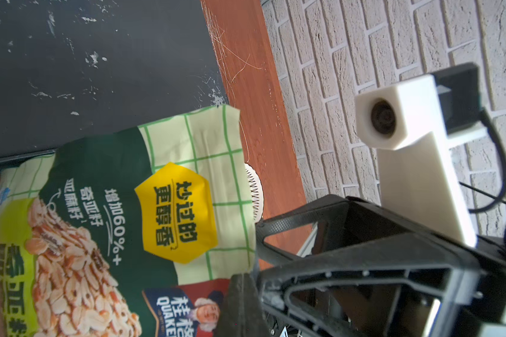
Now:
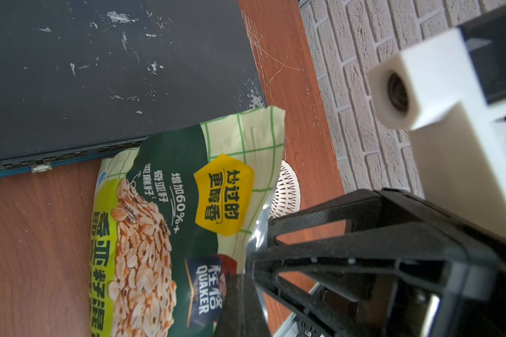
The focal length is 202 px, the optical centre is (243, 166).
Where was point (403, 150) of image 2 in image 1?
[353, 150]
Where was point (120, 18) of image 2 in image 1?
out of view
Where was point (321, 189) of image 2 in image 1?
[283, 188]
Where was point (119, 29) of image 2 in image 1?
[44, 8]
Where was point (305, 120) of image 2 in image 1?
[267, 120]
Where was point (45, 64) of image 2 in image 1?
out of view
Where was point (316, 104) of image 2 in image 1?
[277, 105]
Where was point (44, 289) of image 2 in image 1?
out of view
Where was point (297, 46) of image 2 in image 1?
[259, 45]
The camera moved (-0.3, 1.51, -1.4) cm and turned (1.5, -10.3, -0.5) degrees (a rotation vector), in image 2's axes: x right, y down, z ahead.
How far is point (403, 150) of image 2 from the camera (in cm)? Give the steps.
Same point in image 1: (353, 150)
Lens distortion: small
Corrected for the turn = (353, 150) rotated by (-1.5, 10.3, 0.5) degrees = (406, 155)
Parallax in y = 155 - 150 = 5 px, too small to triangulate
Depth by eye ~ 54.3 cm
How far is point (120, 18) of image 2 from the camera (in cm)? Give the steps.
Same point in image 1: out of view, so can't triangulate
Depth by eye ~ 23.3 cm
